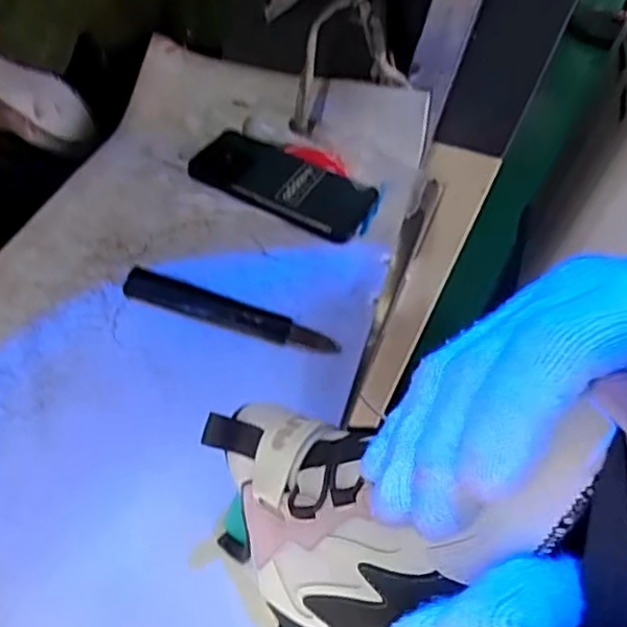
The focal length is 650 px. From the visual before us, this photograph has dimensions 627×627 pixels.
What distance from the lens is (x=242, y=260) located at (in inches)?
21.90

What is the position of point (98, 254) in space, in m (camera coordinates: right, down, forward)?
(-0.178, -0.049, 0.522)

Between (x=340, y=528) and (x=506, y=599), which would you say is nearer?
(x=506, y=599)

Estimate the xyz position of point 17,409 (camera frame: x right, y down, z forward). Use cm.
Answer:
(-19.5, 6.3, 40.0)

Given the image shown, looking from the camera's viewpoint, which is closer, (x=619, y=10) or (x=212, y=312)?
(x=212, y=312)

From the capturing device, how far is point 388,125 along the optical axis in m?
0.63

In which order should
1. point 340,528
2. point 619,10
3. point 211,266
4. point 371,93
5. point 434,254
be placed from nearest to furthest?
point 340,528, point 211,266, point 371,93, point 434,254, point 619,10

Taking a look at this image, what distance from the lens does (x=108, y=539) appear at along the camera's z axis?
35.1cm

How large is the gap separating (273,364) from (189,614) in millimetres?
196

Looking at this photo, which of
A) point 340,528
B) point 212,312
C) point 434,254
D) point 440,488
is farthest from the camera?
point 434,254

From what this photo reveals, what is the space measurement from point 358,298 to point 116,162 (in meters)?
0.26

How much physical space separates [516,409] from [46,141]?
2.003ft

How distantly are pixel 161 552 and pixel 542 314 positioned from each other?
24.7 cm

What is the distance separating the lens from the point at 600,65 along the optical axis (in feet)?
3.30

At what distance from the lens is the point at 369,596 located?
26.1cm

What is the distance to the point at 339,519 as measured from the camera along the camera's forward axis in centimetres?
26.3

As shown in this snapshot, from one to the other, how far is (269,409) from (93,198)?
1.101ft

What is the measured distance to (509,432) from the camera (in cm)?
19.4

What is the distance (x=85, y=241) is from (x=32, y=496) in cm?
24.1

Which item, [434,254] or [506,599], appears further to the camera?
[434,254]

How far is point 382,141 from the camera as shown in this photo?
62.6 cm

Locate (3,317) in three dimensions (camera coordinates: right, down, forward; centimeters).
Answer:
(-22.7, 0.2, 44.9)

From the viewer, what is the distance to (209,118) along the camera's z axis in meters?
0.66
